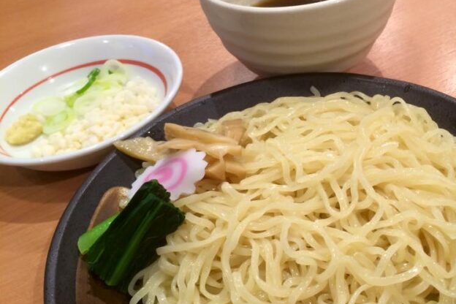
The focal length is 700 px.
in the picture how much farther away pixel <384, 58> is than pixel <169, 260>
Answer in mm. No need to be exact.
Answer:
141
Report the point-to-point distance between the green leafy vegetable at <133, 237> and pixel <384, 58>. Answer in mm. No need to be exact.
Answer:
235
Give the 3D distance separating pixel <400, 242> and pixel <406, 291>. Answer in mm. No need to be exact.
Answer:
23
How far away from the viewer does the green leafy vegetable at <133, 237> sit in mm? No need to be exact.
Answer:
342
What's the distance to pixel <400, 242> from the camera position in mm? No need to be exact.
Answer:
334
Tell me the distance between the camera and pixel <406, 291>. Answer in mm. No need to be exact.
Answer:
333
